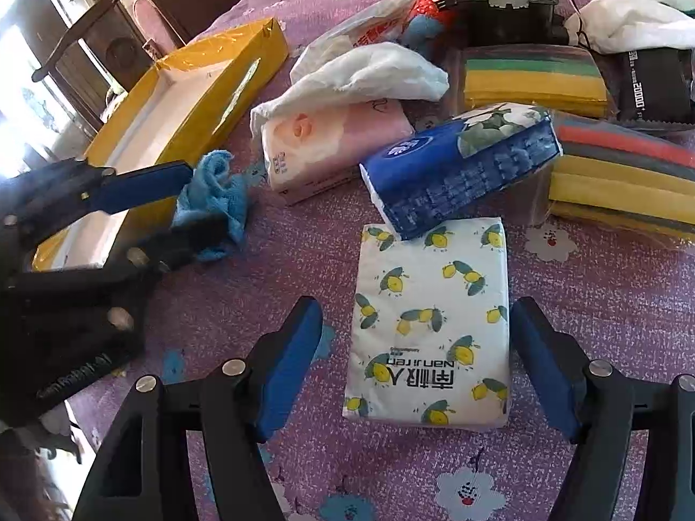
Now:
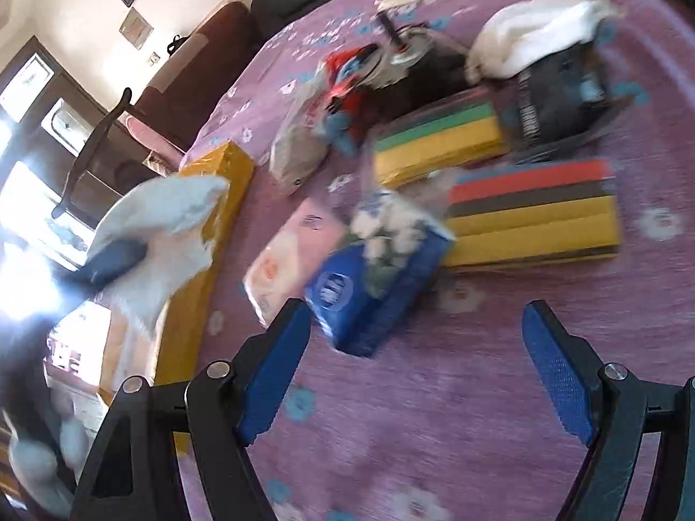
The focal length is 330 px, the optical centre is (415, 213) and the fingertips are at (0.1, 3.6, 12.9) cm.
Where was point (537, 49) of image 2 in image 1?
[656, 38]
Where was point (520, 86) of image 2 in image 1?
[630, 63]
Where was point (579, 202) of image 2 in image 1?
[683, 181]
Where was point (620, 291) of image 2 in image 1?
out of view
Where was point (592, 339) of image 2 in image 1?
[673, 314]
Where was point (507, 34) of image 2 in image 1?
[626, 14]
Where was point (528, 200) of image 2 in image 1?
[639, 163]
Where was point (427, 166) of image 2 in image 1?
[521, 99]
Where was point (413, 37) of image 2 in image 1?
out of view
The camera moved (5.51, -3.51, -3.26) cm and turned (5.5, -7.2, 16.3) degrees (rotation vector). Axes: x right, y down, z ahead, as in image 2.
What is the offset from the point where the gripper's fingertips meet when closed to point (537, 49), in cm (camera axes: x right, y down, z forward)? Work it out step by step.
Match in image 1: (656, 38)
Lens distortion: too large to triangulate
Depth by eye ≈ 16.4 cm
Right of the camera ≈ 7.1 cm
Down from the camera ≈ -9.5 cm
Offset = (right, down, depth) - fingertips = (7.1, -9.5, 16.4) - (0.1, 3.6, 12.9) = (7.0, -13.1, 3.5) cm
Would closing now pinch that exact spot? no
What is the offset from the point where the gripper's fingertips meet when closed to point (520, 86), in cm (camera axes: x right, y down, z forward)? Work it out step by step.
Match in image 1: (630, 63)
Lens distortion: too large to triangulate
Depth by eye ≈ 17.8 cm
Right of the camera ≈ 6.2 cm
Down from the camera ≈ -7.5 cm
Offset = (right, down, depth) - fingertips = (6.2, -7.5, 17.8) - (0.1, 3.6, 12.9) = (6.1, -11.1, 4.9) cm
Would closing now pinch that exact spot? no
